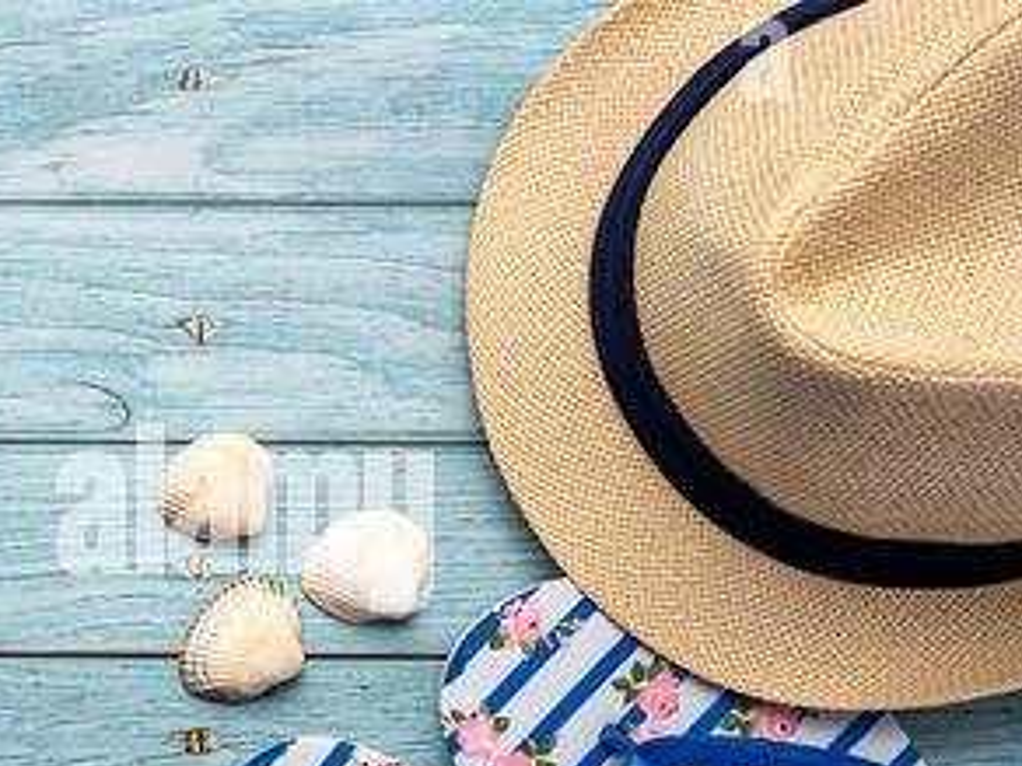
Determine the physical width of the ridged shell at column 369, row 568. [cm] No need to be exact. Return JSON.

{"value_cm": 4}

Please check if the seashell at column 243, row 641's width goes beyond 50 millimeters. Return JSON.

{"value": false}

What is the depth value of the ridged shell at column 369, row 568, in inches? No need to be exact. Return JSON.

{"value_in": 31}

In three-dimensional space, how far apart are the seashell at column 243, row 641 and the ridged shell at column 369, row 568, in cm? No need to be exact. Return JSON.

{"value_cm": 5}

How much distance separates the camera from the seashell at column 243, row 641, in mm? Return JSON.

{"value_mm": 797}

